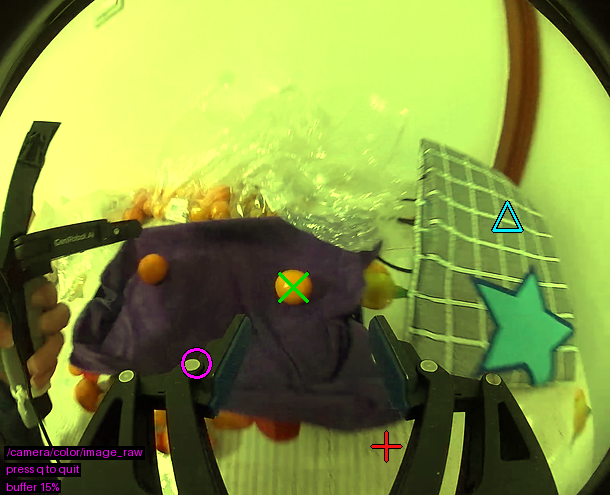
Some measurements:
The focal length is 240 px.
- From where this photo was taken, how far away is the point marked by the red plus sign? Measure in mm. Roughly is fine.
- About 134 mm.
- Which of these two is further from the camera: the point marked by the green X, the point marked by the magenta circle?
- The point marked by the green X.
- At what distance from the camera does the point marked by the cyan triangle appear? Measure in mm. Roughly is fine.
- About 234 mm.
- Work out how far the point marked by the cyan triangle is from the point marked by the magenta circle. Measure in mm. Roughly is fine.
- About 364 mm.
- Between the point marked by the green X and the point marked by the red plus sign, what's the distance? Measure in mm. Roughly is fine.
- About 166 mm.
